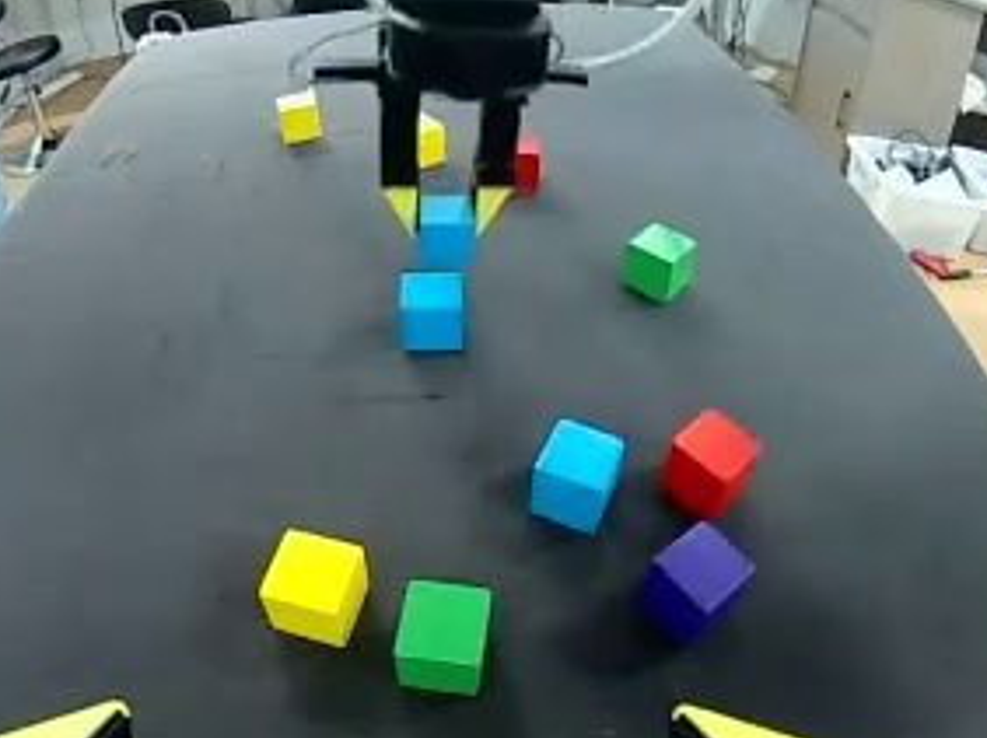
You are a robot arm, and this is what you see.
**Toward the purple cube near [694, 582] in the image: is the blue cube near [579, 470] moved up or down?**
Down.

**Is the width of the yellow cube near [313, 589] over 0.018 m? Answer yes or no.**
Yes.

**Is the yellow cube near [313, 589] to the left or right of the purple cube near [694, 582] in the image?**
Left.

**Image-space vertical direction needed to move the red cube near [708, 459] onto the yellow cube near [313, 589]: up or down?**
Down.

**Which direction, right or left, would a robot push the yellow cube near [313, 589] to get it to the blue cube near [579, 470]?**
Right.

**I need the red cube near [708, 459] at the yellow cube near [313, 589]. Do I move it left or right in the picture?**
Left.

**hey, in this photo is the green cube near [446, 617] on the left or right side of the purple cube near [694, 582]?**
Left.

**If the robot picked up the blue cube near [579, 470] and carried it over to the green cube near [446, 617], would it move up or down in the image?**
Down.

